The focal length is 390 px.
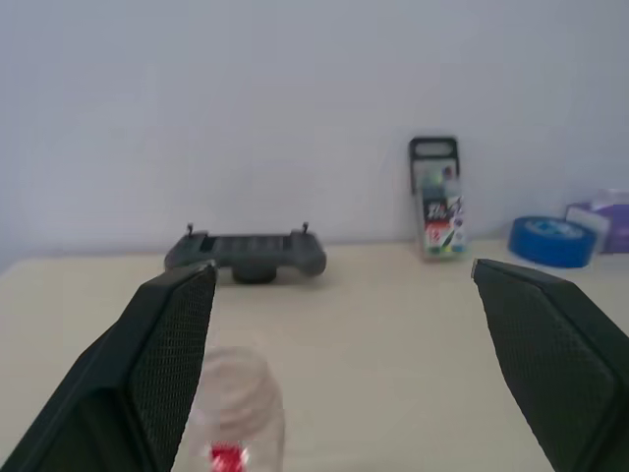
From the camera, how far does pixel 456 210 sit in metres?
0.611

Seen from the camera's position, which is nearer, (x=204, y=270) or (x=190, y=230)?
(x=204, y=270)

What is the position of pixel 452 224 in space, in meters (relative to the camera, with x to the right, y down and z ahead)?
(0.214, -0.019, 0.607)

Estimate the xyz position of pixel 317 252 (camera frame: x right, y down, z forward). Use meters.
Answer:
(0.004, 0.021, 0.524)

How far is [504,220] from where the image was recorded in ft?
2.322

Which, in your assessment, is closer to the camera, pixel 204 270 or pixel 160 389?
pixel 160 389

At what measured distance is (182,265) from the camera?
1.627 ft

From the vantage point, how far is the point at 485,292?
0.099 metres

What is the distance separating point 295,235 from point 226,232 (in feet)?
0.456

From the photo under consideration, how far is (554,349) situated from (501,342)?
20 millimetres

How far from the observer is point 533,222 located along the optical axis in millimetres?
668

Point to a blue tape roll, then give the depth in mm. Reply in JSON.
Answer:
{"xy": [552, 242], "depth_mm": 595}

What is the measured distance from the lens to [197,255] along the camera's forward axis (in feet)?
1.673

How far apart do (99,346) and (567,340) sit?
7.9 centimetres

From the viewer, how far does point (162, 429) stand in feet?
0.223

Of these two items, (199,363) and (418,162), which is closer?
(199,363)

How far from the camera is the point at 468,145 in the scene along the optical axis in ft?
2.137

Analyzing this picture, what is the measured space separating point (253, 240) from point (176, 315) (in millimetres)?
490
